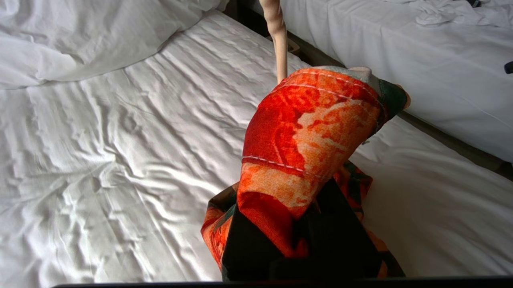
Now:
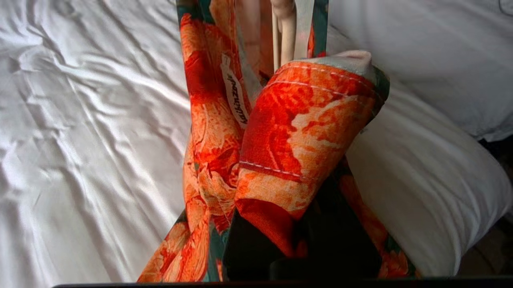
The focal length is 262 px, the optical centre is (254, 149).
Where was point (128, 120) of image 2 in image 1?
[188, 225]
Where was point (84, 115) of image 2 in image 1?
[152, 224]
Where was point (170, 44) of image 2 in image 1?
[215, 142]
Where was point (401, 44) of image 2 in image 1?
[432, 85]
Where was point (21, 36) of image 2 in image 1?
[100, 156]
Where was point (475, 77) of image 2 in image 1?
out of view
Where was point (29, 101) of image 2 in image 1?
[109, 216]
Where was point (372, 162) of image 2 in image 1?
[423, 242]
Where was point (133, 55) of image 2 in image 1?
[186, 158]
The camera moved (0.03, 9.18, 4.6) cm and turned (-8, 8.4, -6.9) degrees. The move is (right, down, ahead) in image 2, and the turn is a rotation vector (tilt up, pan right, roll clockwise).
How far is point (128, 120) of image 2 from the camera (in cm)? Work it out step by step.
Same point in image 1: (188, 225)
Lens distortion: small
Corrected for the turn = (188, 225) rotated by (8, -8.4, 6.9) degrees = (141, 179)
Shift in y = 179 - 120 = 59 px
Pixels from centre = 179 - 149 = 30 px
Depth = (focal length * move down - pixels from centre * move ahead) / shift = (262 * 9.18 - 30 * 4.6) / 59 = (2405.16 - 138) / 59 = 2267.16 / 59 = 38.4 cm
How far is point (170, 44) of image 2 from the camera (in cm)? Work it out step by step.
Same point in image 1: (215, 142)
Lens distortion: small
Corrected for the turn = (215, 142) rotated by (8, -8.4, 6.9) degrees = (177, 97)
Shift in y = 97 - 44 = 53 px
Pixels from centre = 97 - 149 = -52 px
Depth = (focal length * move down - pixels from centre * move ahead) / shift = (262 * 9.18 - (-52) * 4.6) / 53 = (2405.16 - (-239.2)) / 53 = 2644.36 / 53 = 49.9 cm
